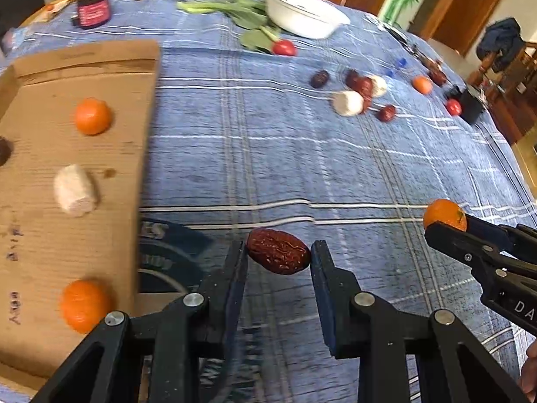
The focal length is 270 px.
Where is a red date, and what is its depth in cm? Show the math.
Pixel: (281, 253)
Edge pixels: (273, 272), (282, 231)
Size in pixels = √((282 - 273)² + (272 - 231)²) = 42 px
Actual size ≈ 1.9 cm
Depth = focal length × actual size / size in pixels = 270 × 1.9 / 42 = 12.2 cm
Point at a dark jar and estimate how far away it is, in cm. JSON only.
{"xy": [92, 1], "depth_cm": 25.8}
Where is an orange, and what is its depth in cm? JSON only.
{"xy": [92, 113], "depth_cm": 17.5}
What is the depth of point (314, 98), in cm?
29.5
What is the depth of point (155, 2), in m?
0.368
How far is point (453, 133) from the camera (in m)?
0.344
